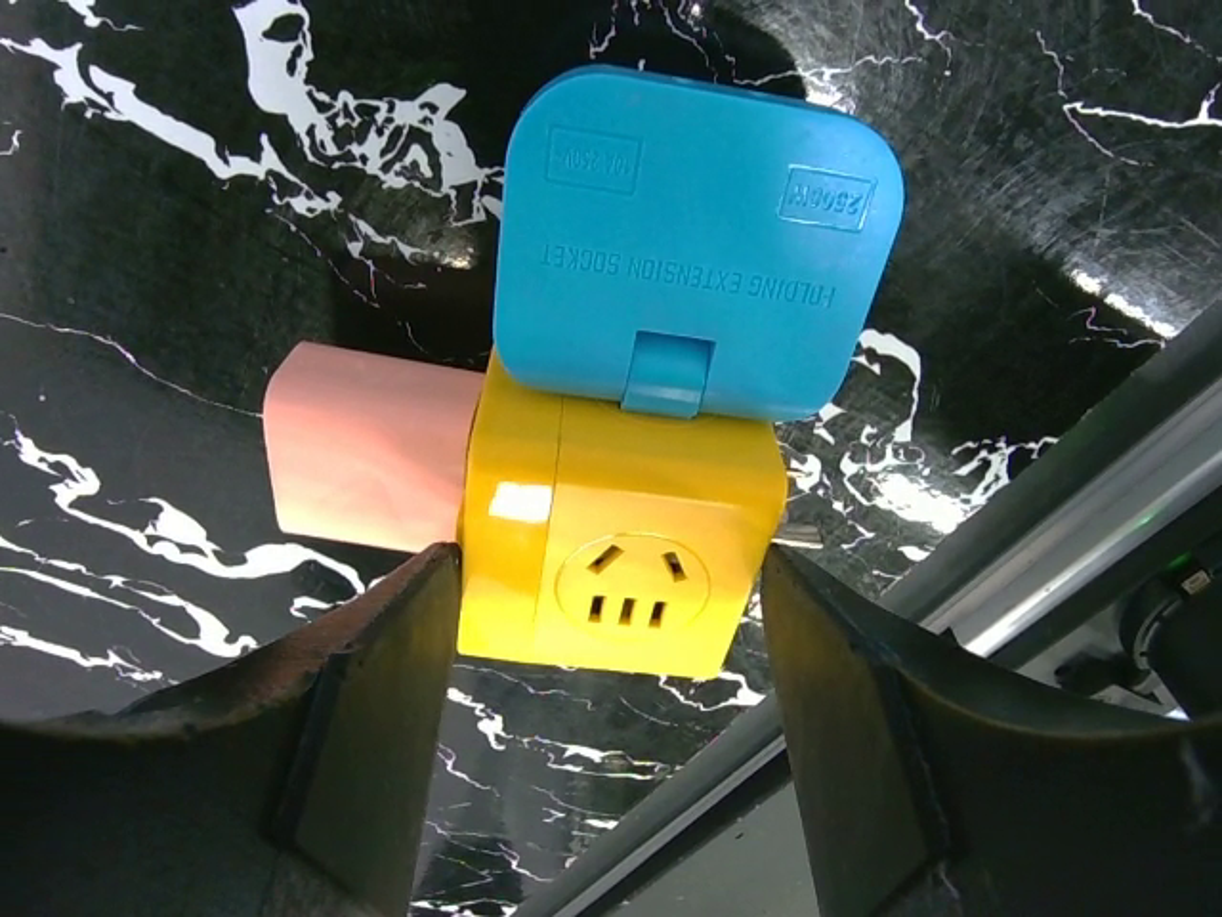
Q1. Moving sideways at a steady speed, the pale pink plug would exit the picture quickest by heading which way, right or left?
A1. left

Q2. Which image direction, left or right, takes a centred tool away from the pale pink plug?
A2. right

